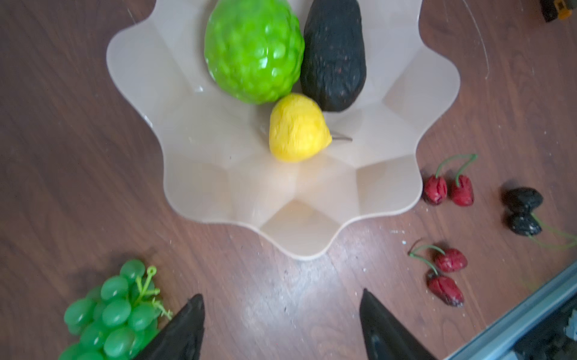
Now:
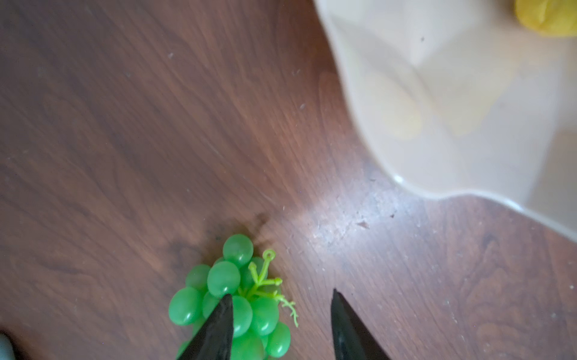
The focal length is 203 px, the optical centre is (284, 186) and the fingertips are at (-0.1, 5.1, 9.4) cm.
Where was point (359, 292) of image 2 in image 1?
[226, 306]
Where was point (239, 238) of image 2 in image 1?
[134, 262]
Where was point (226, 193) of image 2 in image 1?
[130, 231]
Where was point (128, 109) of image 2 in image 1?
[71, 176]
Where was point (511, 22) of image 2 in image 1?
[270, 156]
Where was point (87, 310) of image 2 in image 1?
out of view
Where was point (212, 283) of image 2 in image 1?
[104, 290]
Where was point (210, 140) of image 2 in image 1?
[124, 197]
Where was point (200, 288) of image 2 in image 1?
[95, 299]
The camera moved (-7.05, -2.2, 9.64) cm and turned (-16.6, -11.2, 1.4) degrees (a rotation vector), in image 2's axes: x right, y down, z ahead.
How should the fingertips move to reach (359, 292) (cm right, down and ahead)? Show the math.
Match in image 1: (226, 306)
Lens distortion: small
Corrected for the turn = (226, 306) rotated by (16.6, 11.2, -1.4) degrees = (273, 235)
Parallax in x = 273 - 359 = -86 px
Pixels from centre = 273 - 284 = -11 px
Depth = (focal length * move right - pixels from centre * move ahead) / parallax = (203 * (-7.05) - (-11) * 9.64) / (-86) = (-1431.15 - (-106.04)) / (-86) = -1325.11 / (-86) = 15.4 cm
Right of the camera ~ 5.7 cm
Down from the camera ~ 7.5 cm
From the fingertips = (right, down, depth) - fingertips = (5.7, 7.5, 15.4) - (-0.1, 5.1, 9.4) = (5.8, 2.4, 6.0) cm
Would the fingertips close on that exact spot? no
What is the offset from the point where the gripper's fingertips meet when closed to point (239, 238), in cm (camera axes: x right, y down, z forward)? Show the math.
Match in image 1: (134, 262)
Lens distortion: small
Corrected for the turn = (134, 262) rotated by (16.6, 11.2, -1.4) degrees = (196, 198)
Parallax in x = 196 - 239 = -43 px
Pixels from centre = 196 - 284 = -88 px
Depth = (focal length * move right - pixels from centre * move ahead) / parallax = (203 * (-7.05) - (-88) * 9.64) / (-43) = (-1431.15 - (-848.32)) / (-43) = -582.83 / (-43) = 13.6 cm
Right of the camera ~ -3.0 cm
Down from the camera ~ 3.3 cm
From the fingertips = (right, down, depth) - fingertips = (-3.0, 3.3, 13.6) - (-0.1, 5.1, 9.4) = (-2.9, -1.8, 4.2) cm
Would the fingertips close on that exact spot? no
